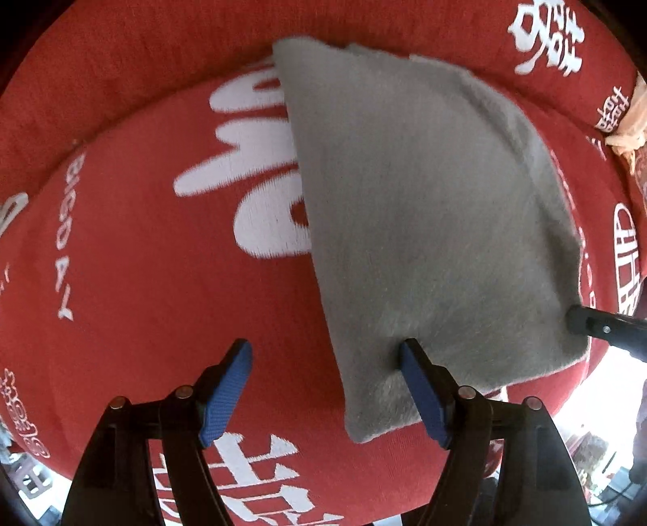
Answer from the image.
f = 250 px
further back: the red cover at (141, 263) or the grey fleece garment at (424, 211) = red cover
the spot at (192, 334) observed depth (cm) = 15
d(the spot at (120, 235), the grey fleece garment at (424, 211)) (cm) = 23
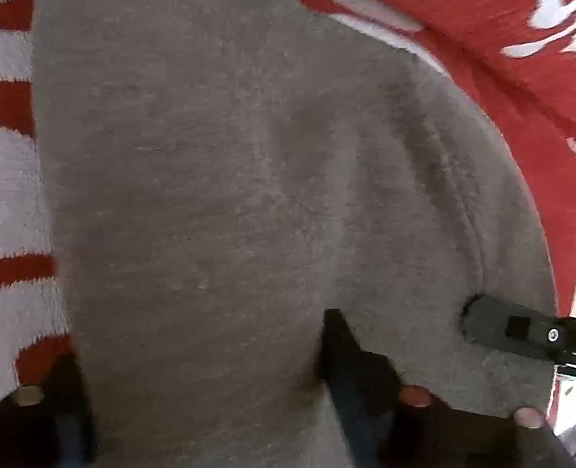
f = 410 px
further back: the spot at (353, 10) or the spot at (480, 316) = spot at (353, 10)
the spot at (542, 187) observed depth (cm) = 38
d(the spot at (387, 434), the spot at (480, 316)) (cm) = 10
